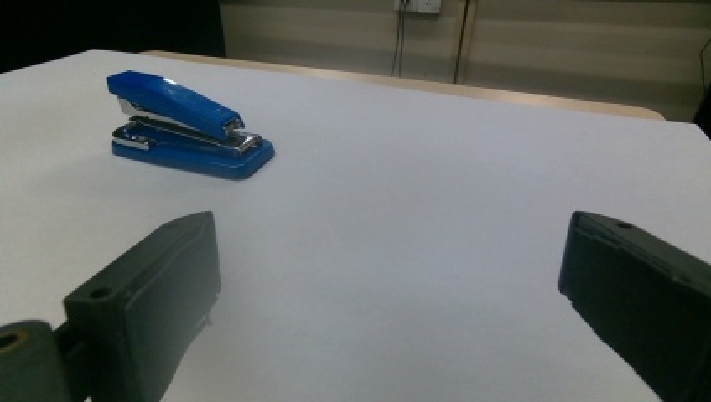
[INFO] the stapler at (183, 133) end-to-end length: 0.126 m
[INFO] width across the stapler at (183, 133): 0.058 m
[INFO] the stapler at (183, 133) observed depth: 0.277 m
